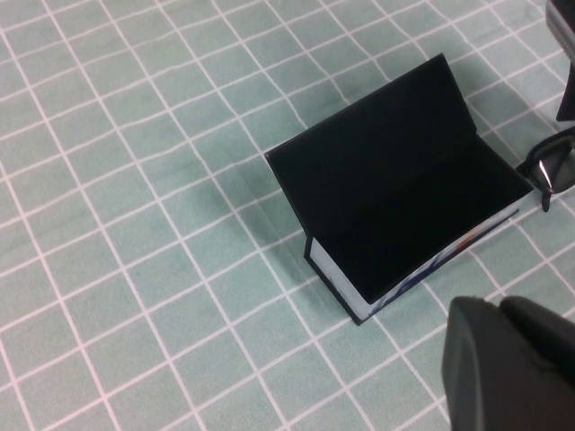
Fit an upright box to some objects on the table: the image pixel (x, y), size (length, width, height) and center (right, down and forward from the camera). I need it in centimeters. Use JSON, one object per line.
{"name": "open black box", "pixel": [384, 190], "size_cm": [16.4, 12.2, 7.1], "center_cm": [8.4, -2.0, 40.9]}

